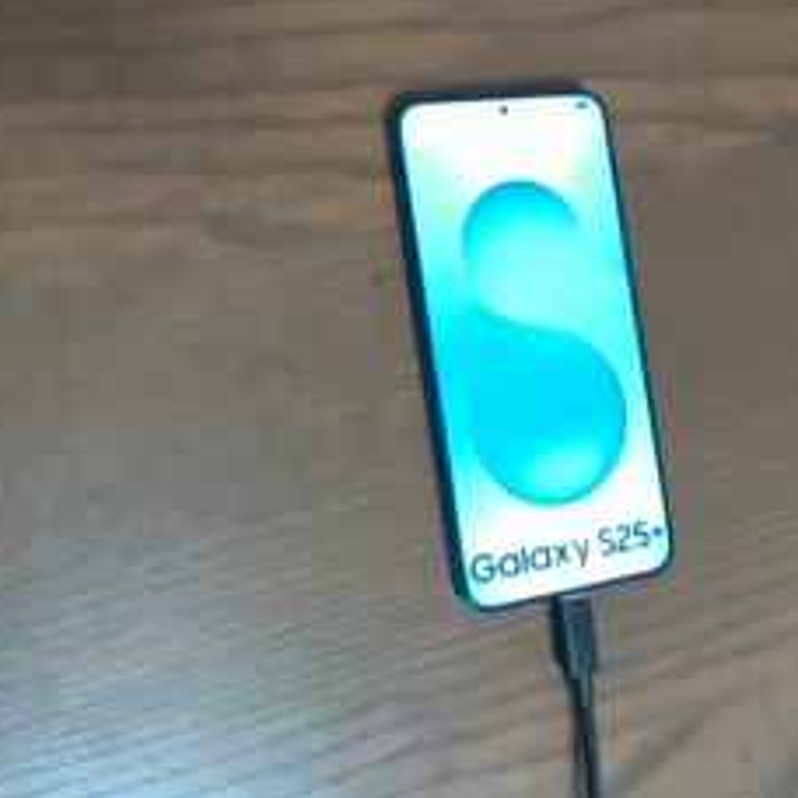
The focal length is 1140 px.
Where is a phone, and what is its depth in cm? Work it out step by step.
Position in the image: (502, 152)
Opposite edges: (492, 93), (568, 588)
Apparent size = √((568 - 492)² + (588 - 93)²) = 501 px
Real size ≈ 15.7 cm
Depth = focal length × real size / apparent size = 1140 × 15.7 / 501 = 35.7 cm
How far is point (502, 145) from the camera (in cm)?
35.9
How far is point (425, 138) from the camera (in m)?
0.350
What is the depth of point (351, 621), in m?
0.334
